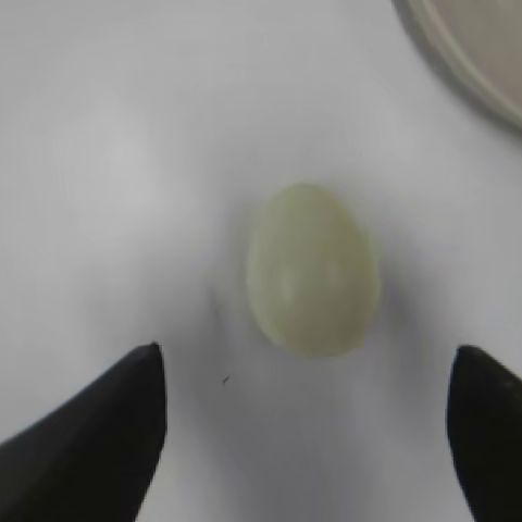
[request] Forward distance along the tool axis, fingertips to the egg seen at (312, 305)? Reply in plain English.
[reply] Moving straight along its axis, the tool tip reaches the level of the egg seen at (312, 305) after 53 mm.
